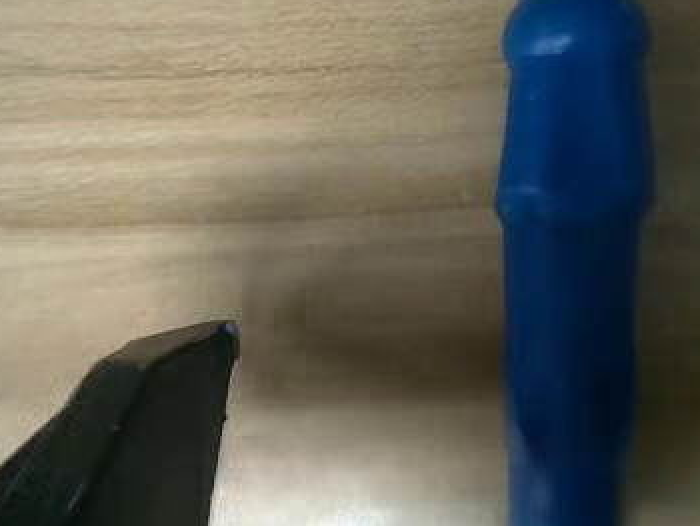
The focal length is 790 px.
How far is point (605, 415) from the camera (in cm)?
9.8
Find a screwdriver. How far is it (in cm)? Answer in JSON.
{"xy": [579, 185], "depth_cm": 9.5}
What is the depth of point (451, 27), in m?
0.115
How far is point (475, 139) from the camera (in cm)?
11.5
